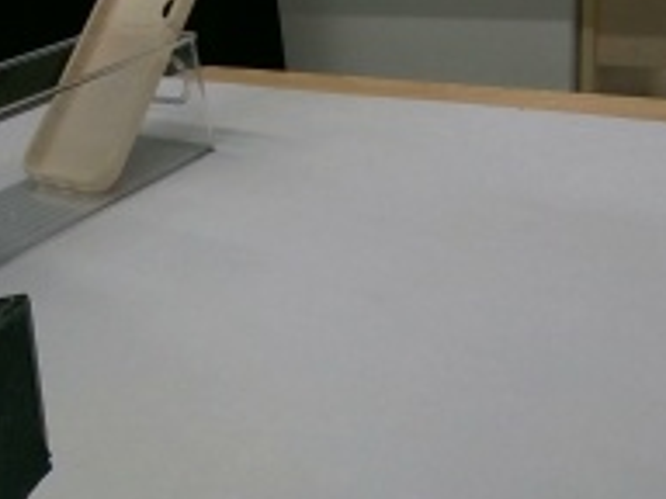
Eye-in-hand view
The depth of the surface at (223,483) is 22.5 centimeters.
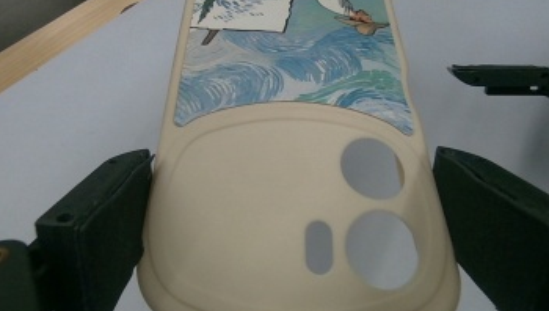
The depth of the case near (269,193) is 8.1 centimeters.
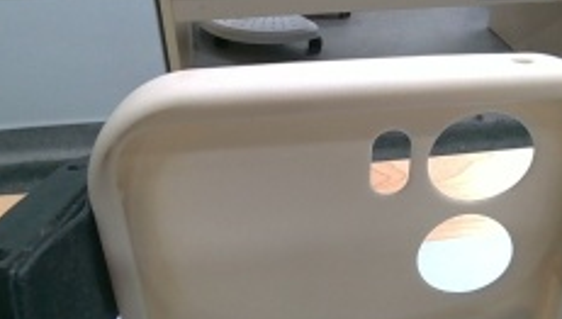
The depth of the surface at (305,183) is 8.0 centimeters.
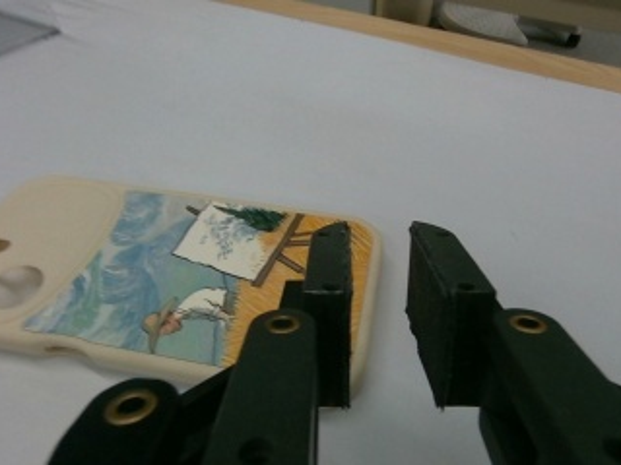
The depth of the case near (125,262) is 16.6 centimeters.
